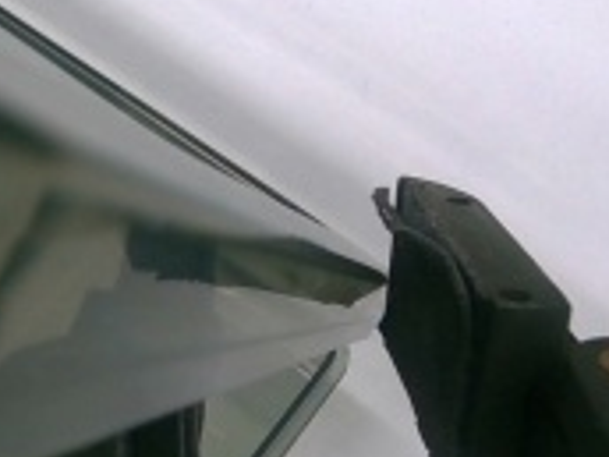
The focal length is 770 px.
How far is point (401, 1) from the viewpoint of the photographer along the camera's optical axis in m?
0.21

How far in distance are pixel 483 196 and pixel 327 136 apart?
0.136 feet

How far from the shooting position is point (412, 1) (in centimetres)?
21.2

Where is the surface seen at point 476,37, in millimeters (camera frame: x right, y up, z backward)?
(45, 51, -209)

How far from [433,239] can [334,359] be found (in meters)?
0.09

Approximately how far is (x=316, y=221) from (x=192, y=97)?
0.158 ft

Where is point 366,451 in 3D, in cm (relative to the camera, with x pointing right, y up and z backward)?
(1.3, -4.9, -17.2)

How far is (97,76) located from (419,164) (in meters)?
0.09

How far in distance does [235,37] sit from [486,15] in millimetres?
68

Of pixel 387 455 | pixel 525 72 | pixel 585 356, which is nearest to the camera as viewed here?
pixel 585 356

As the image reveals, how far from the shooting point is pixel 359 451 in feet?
0.56

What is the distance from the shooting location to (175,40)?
0.683 feet

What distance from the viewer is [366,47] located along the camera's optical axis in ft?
0.68

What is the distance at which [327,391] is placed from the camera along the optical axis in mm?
174

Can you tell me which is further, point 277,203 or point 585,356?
point 277,203

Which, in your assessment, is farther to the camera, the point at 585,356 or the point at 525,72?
the point at 525,72

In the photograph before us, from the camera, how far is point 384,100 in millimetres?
202

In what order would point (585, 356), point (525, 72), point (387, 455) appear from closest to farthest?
point (585, 356) → point (387, 455) → point (525, 72)

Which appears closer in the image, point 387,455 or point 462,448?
point 462,448

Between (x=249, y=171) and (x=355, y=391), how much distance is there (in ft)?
0.20

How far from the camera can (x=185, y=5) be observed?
21.2 centimetres

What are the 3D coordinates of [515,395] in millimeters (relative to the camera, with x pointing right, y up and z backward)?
(21, -17, -79)

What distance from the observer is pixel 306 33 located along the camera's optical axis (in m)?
0.21
